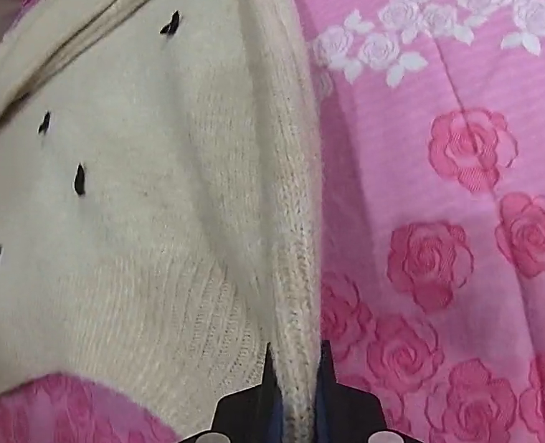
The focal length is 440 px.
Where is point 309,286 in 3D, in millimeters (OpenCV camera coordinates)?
(10, 17, 115)

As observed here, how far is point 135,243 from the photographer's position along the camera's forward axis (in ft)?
0.718

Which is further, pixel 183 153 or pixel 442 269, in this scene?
pixel 183 153

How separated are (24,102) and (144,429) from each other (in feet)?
1.130

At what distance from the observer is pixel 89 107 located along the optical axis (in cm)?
30.1

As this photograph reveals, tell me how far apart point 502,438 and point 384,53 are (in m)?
0.160

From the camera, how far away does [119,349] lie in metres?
0.205

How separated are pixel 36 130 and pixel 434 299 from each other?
1.129 ft

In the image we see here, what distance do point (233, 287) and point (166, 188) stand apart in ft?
0.243

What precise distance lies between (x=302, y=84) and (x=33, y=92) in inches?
13.36

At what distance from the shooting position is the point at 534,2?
5.85 inches

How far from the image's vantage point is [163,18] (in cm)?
29.3

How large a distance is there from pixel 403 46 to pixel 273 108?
0.242 feet

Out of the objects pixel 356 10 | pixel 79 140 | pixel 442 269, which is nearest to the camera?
pixel 442 269

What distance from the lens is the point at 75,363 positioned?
0.223 metres

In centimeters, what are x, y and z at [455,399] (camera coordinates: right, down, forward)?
(5.9, 5.7, 12.5)

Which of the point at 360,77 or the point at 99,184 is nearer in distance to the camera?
the point at 360,77

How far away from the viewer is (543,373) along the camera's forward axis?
0.368ft

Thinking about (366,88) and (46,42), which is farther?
(46,42)

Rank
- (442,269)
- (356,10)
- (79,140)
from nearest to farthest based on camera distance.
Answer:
1. (442,269)
2. (356,10)
3. (79,140)

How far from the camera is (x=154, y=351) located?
19.0 cm

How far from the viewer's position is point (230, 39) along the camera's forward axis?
0.242m

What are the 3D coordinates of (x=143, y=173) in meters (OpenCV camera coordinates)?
(-0.072, -0.027, 0.238)
